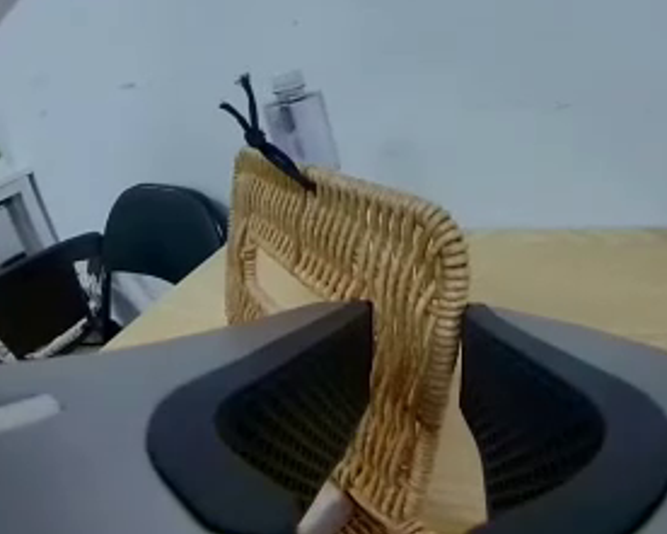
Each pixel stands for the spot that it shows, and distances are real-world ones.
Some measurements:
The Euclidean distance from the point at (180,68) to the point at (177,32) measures 59 millimetres.
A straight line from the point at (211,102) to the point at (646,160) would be 597 millimetres long.
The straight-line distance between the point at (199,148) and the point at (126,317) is 977 millimetres.
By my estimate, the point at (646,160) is 275 millimetres from the camera.
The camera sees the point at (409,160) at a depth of 412 millimetres.
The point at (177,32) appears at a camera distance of 495 millimetres.
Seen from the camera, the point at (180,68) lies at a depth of 532 millimetres.
